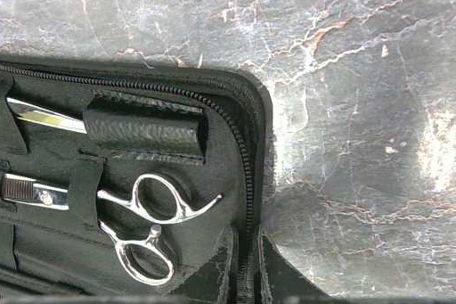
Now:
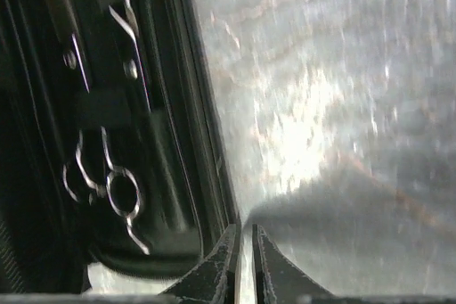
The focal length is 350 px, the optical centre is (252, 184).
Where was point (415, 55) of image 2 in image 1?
[327, 263]
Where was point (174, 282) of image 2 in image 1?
on the gripper
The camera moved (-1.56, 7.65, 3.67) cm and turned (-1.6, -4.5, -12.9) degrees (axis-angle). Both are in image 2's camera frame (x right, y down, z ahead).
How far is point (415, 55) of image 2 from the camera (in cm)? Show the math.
Match in image 1: (327, 263)
Lens distortion: small
With the camera's turn undone = (327, 263) rotated by (1.6, 4.5, 12.9) degrees = (337, 272)
Parallax in y = 272 - 55 = 217 px
Pixels from centre = 272 - 184 = 88 px
Depth = (focal length * move down - pixels from centre * move ahead) / parallax = (350 * 7.65 - 88 * 3.67) / 217 = (2677.5 - 322.96) / 217 = 2354.54 / 217 = 10.9 cm
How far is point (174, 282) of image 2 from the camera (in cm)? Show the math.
Match in image 1: it moves with the camera, so can't triangulate
Depth by eye: about 8.7 cm
